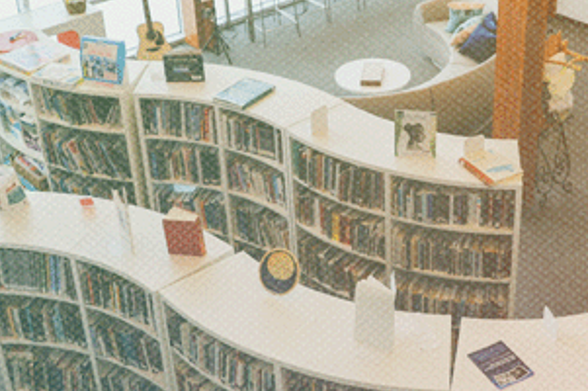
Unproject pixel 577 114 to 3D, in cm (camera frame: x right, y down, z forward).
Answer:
(330, -94, 1110)

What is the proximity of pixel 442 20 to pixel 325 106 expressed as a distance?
5.38 m

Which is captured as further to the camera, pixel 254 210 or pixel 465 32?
pixel 465 32

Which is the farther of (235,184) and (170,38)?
(170,38)

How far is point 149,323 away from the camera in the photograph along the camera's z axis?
254 inches

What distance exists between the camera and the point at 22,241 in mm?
6642

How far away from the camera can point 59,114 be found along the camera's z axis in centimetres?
888

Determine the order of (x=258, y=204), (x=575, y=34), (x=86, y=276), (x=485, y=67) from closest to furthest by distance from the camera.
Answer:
(x=86, y=276), (x=258, y=204), (x=485, y=67), (x=575, y=34)

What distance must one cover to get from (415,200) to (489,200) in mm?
581

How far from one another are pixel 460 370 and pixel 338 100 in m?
3.35

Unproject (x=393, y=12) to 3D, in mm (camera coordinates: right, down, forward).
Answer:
(1467, -2684, 14149)

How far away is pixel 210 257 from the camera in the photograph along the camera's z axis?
6.36m

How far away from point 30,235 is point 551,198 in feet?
17.5

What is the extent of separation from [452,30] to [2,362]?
6972 millimetres

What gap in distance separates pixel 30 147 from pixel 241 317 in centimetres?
459

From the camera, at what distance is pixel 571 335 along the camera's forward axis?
219 inches

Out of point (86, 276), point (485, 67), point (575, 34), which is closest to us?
point (86, 276)

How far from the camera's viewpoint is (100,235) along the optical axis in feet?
21.9

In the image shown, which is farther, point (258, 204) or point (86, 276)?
point (258, 204)

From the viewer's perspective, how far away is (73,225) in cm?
678

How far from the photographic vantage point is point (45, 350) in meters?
7.25

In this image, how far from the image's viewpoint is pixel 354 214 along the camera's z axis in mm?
7850

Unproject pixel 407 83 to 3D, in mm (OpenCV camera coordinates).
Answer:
(1310, -1298, 11121)
